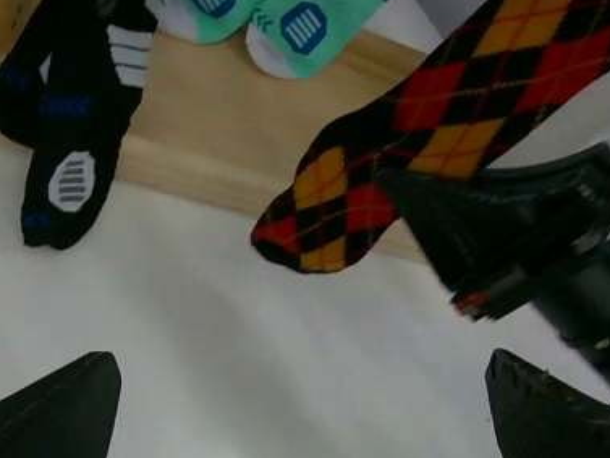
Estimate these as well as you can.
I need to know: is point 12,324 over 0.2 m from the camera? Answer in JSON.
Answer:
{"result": true}
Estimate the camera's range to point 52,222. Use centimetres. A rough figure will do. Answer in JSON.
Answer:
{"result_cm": 46}
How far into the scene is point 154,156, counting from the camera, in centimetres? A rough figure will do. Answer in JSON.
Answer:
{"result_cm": 53}
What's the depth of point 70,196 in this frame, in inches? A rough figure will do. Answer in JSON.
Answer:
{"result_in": 18}
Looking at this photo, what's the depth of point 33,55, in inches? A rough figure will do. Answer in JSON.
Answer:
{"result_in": 19}
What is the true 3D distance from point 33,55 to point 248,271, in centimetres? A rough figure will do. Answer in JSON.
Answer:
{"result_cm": 25}
